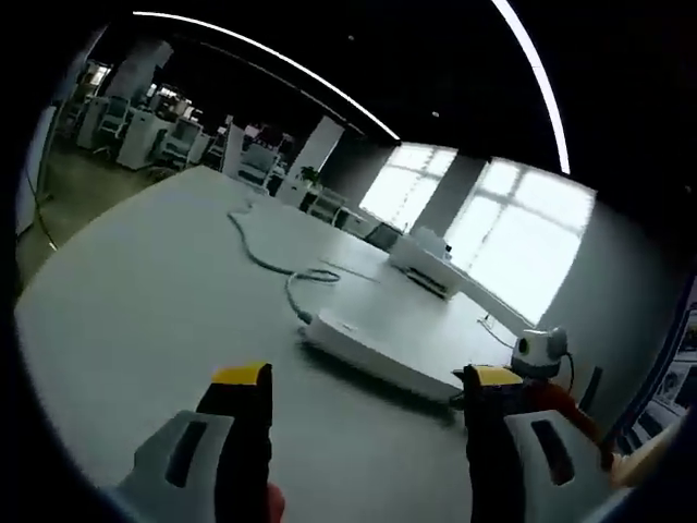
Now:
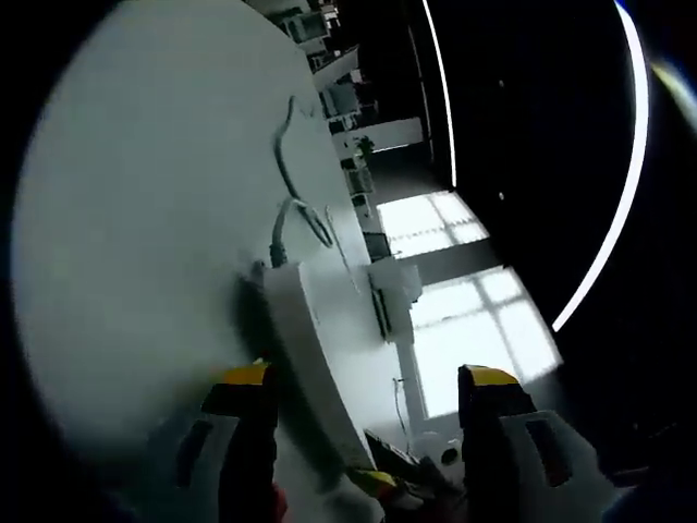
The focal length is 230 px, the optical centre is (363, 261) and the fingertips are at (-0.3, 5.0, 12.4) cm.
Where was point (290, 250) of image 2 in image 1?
[309, 309]
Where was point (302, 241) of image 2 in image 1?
[315, 295]
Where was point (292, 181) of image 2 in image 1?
[279, 267]
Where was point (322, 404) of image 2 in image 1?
[405, 379]
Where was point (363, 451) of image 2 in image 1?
[457, 390]
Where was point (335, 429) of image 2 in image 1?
[429, 388]
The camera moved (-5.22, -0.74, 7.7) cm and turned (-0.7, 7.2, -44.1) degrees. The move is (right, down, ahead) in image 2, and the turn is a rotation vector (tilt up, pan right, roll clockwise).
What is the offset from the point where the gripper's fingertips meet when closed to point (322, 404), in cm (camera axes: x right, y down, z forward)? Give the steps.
In image 1: (405, 379)
Lens distortion: too large to triangulate
Depth ≈ 13.6 cm
Right of the camera ≈ -2.9 cm
Down from the camera ≈ 10.0 cm
Offset = (right, down, depth) - fingertips = (-2.9, 10.0, 13.6) - (-0.3, 5.0, 12.4) = (-2.6, 5.0, 1.2) cm
Between the fingers? no
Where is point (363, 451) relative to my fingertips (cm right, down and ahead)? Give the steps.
In image 1: (457, 390)
Lens distortion: too large to triangulate
Depth ≈ 14.8 cm
Right of the camera ≈ -0.1 cm
Down from the camera ≈ 16.4 cm
Offset = (right, down, depth) - fingertips = (-0.1, 16.4, 14.8) - (-0.3, 5.0, 12.4) = (0.2, 11.4, 2.4) cm
Between the fingers? no
